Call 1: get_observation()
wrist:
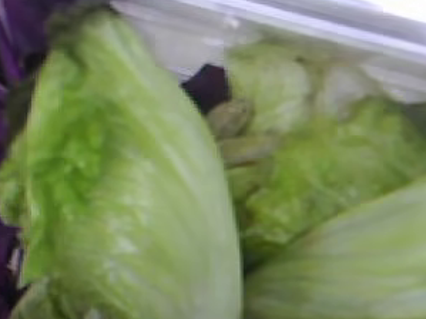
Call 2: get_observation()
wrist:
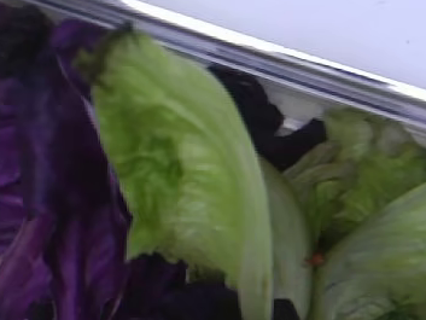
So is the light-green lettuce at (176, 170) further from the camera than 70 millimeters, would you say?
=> yep
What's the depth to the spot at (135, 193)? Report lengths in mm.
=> approximately 127 millimeters
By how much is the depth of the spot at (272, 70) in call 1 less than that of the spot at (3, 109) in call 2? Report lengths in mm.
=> 57 millimeters
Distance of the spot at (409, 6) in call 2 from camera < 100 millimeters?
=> nope
